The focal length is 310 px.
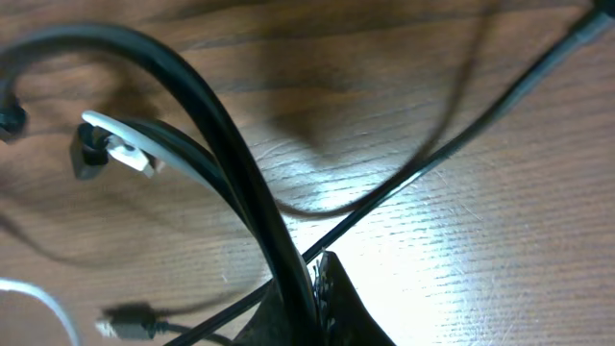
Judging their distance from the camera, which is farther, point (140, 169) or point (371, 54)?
point (140, 169)

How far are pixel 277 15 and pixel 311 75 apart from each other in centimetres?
2.4

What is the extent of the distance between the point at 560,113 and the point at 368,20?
0.076 m

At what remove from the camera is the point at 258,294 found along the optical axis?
0.512 feet

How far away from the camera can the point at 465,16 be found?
0.339 ft

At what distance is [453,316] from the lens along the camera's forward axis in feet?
0.481

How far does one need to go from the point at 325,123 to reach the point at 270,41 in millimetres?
36

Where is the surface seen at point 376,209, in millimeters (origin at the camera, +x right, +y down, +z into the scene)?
(30, 16, 132)

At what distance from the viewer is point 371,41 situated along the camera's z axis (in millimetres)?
110

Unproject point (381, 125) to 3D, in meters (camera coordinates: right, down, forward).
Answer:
(0.030, -0.018, 0.120)

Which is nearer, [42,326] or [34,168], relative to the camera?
[34,168]

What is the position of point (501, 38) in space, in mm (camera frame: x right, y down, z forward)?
(66, -45, 104)

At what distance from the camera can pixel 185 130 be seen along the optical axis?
13.0 cm

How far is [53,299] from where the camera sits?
0.179 metres

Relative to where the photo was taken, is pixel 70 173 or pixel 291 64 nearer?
pixel 291 64

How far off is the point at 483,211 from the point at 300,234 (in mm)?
77

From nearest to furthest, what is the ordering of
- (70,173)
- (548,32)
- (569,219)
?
(548,32)
(569,219)
(70,173)

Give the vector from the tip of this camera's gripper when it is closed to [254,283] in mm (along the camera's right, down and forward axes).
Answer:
(-25, 21, 60)

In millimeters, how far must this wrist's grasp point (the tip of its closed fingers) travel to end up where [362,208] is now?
49

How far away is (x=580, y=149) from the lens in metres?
0.113

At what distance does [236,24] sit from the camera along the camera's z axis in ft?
0.373

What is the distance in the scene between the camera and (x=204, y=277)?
6.22 inches

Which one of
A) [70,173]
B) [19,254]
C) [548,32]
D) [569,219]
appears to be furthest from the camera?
[19,254]

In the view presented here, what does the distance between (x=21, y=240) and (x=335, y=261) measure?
0.181 m

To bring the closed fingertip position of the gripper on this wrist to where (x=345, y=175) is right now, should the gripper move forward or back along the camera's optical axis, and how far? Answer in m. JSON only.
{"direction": "forward", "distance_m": 0.034}

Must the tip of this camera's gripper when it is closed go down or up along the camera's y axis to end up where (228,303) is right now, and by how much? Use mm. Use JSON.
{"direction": "down", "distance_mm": 34}

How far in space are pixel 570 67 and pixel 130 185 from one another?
18.0 centimetres
